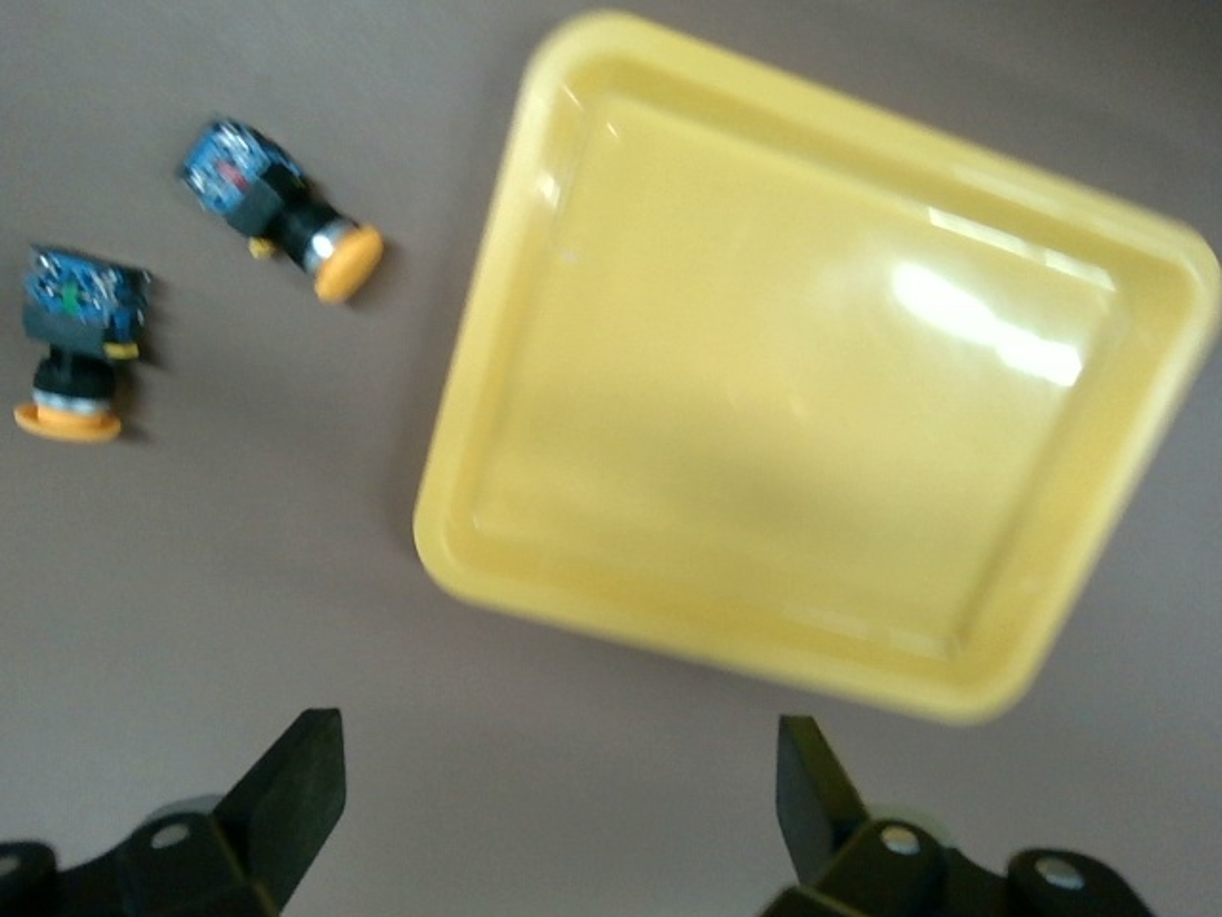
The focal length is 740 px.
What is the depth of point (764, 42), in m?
0.319
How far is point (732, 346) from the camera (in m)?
0.356
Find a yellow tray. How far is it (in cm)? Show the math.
Pixel: (816, 383)
Edge pixels: (717, 662), (898, 118)
Span in pixels = sqrt((898 - 717)^2 + (662 - 118)^2) = 573 px
Physical span ≈ 27.1 cm
Depth = focal length * physical span / span in pixels = 740 * 27.1 / 573 = 35.0 cm
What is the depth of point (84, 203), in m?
0.320
